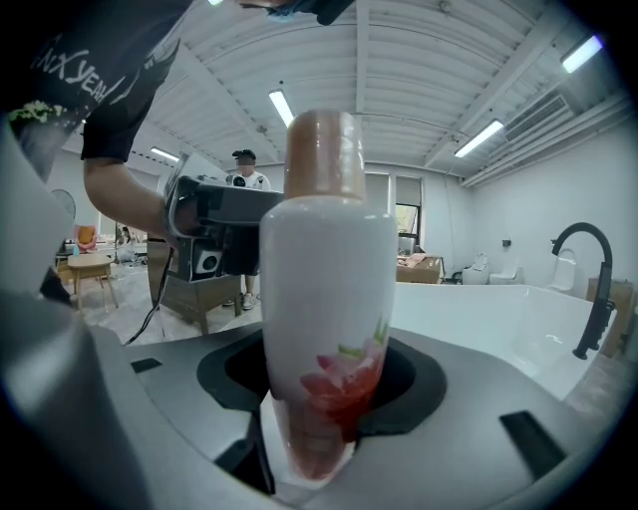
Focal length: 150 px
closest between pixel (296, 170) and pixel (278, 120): pixel (296, 170)
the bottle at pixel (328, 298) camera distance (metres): 0.05
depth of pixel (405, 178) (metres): 3.73
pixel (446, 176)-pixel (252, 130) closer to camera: pixel (252, 130)
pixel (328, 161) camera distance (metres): 0.07
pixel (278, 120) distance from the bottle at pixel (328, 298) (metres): 4.06
